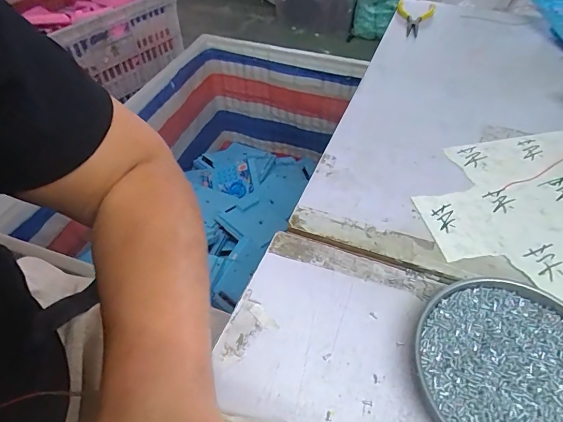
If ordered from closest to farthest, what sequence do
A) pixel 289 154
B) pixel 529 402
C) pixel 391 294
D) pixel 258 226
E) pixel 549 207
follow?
1. pixel 529 402
2. pixel 391 294
3. pixel 549 207
4. pixel 258 226
5. pixel 289 154

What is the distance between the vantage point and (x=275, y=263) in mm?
357

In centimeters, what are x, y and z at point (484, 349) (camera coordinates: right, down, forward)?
(15.2, 10.3, 29.1)

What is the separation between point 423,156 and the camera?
435 mm

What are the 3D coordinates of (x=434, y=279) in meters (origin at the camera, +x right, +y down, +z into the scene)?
(0.133, 0.059, 0.338)

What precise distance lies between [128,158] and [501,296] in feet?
0.993

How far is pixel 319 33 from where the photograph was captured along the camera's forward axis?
202.5cm

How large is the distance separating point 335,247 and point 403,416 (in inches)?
5.76

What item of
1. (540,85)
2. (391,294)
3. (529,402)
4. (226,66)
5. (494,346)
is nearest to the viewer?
(529,402)

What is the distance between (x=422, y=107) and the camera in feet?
1.728

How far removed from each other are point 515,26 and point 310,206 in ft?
1.694

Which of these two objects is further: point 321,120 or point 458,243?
point 321,120

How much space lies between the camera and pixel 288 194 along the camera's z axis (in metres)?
1.080

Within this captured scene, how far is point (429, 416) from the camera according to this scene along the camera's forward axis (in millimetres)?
270

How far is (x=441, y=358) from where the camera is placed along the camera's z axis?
28.7 cm

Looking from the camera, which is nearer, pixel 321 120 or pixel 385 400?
pixel 385 400

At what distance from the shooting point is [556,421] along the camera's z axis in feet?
0.825

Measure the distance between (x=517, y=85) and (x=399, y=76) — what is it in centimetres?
16.0

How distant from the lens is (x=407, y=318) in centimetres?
31.7

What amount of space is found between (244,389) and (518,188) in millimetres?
331

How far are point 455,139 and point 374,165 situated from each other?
0.117m

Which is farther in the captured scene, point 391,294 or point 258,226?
point 258,226

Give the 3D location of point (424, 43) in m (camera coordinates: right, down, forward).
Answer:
(0.234, -0.272, 0.631)
